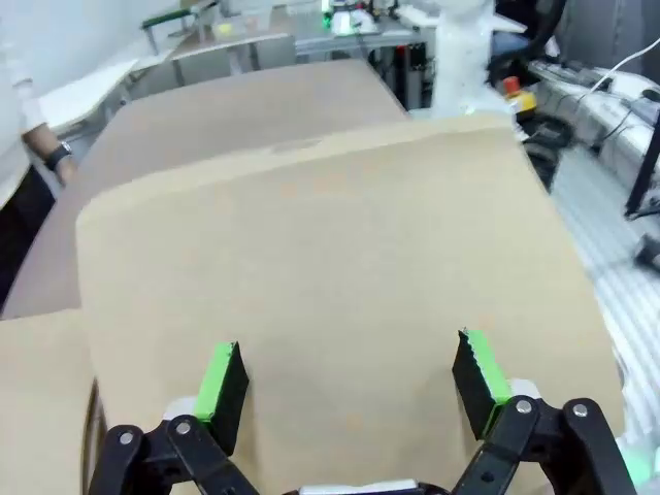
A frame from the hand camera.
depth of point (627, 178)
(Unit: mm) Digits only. 616
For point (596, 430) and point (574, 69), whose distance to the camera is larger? point (574, 69)
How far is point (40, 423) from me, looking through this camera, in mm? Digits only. 157
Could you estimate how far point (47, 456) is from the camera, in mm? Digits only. 144
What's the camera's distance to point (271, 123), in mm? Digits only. 581
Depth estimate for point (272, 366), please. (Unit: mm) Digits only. 142
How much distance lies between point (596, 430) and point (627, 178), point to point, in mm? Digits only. 813
